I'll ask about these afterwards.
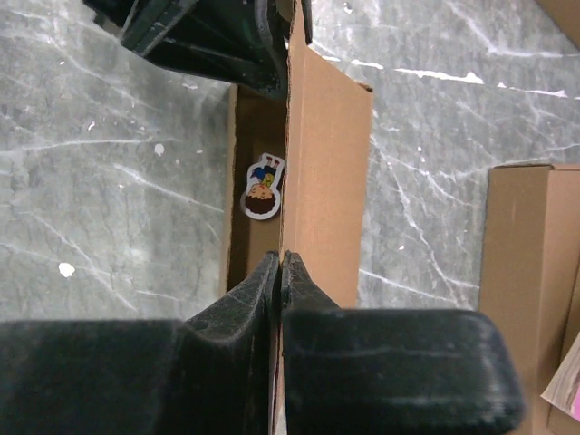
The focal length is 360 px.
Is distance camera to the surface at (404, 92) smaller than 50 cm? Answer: Yep
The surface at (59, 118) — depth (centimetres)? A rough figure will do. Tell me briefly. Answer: Depth: 24 cm.
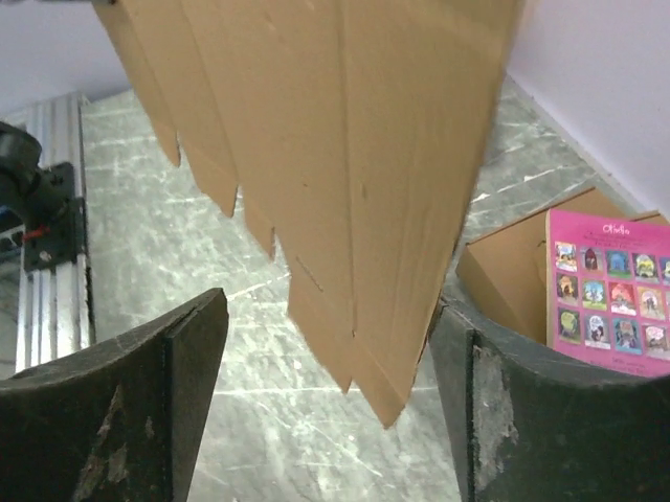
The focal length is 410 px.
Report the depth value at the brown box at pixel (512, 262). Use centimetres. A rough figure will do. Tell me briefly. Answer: 45 cm from the camera.
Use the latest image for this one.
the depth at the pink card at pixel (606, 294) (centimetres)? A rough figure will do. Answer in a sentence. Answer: Its depth is about 38 cm.
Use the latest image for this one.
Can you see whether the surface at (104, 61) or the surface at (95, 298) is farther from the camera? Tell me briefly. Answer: Farther: the surface at (104, 61)
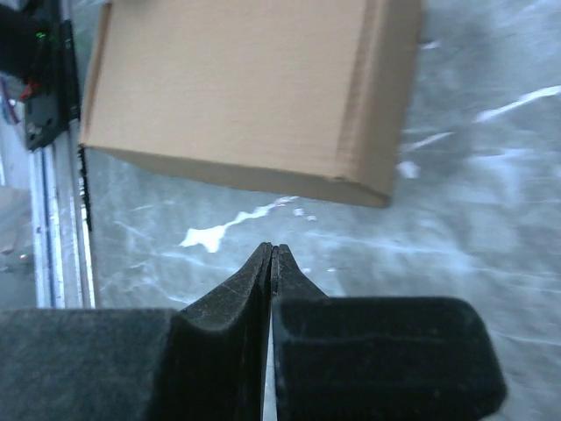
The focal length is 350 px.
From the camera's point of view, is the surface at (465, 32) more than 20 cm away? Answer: Nope
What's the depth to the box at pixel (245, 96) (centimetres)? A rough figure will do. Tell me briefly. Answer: Maybe 15 cm.
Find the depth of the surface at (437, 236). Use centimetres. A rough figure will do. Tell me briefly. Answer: About 15 cm from the camera.
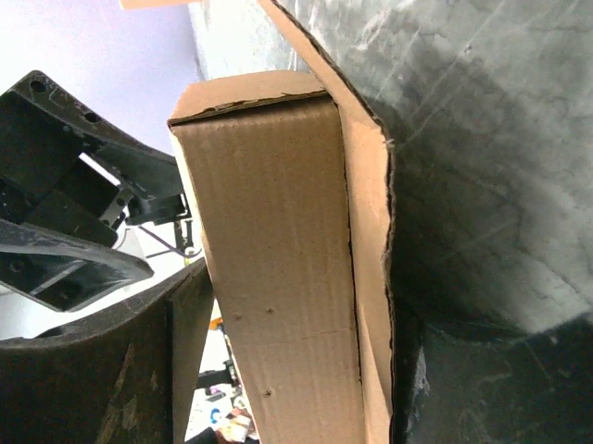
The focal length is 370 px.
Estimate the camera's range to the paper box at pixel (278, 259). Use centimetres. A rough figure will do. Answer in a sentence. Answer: The depth is 11 cm.
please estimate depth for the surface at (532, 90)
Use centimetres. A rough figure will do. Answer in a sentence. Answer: It's about 6 cm away.
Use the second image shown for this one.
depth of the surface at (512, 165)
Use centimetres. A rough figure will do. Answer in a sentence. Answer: It's about 60 cm away.
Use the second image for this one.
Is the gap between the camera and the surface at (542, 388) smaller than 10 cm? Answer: Yep
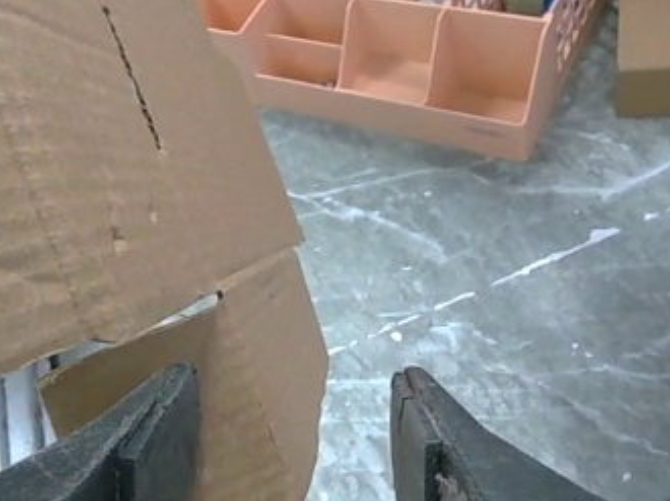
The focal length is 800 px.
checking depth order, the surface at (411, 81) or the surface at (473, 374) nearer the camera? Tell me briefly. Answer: The surface at (473, 374).
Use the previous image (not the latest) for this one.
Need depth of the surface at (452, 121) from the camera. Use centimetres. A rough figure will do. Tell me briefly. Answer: Somewhere near 9 cm.
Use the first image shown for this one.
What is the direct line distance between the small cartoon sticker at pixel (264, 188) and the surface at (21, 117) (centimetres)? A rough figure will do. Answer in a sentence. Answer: It's about 17 cm.
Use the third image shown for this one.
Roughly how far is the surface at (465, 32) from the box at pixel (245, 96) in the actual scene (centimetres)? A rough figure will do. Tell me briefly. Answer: 10 cm
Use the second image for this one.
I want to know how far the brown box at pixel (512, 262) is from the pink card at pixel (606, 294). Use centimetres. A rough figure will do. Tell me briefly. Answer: Roughly 10 cm.
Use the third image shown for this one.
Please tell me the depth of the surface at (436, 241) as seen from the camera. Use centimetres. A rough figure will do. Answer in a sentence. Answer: It's roughly 15 cm from the lens.
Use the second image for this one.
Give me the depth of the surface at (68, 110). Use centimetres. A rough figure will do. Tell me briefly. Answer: Looks like 75 cm.
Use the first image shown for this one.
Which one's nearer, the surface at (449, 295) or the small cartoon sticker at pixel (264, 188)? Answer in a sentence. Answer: It looks like the small cartoon sticker at pixel (264, 188) is nearer.
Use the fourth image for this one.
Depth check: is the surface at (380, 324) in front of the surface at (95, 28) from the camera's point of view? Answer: Yep
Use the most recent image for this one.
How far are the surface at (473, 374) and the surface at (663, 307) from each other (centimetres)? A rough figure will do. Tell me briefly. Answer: Close to 13 cm.
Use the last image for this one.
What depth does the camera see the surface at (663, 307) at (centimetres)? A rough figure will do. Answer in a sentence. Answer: The camera is 53 cm from the surface at (663, 307).
